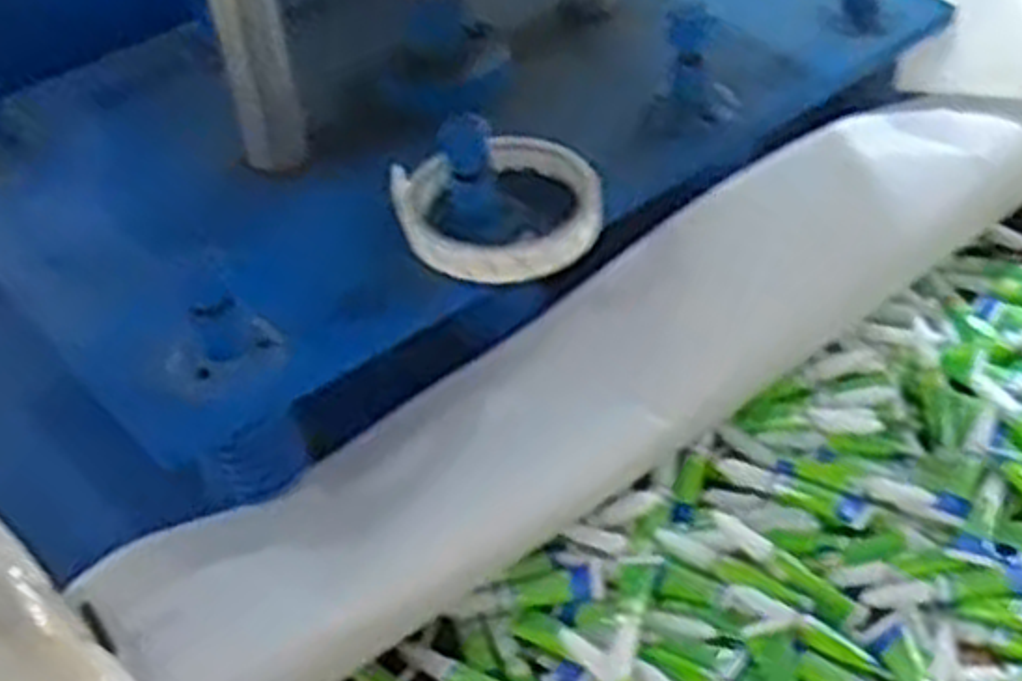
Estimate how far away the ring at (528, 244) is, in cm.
63.9
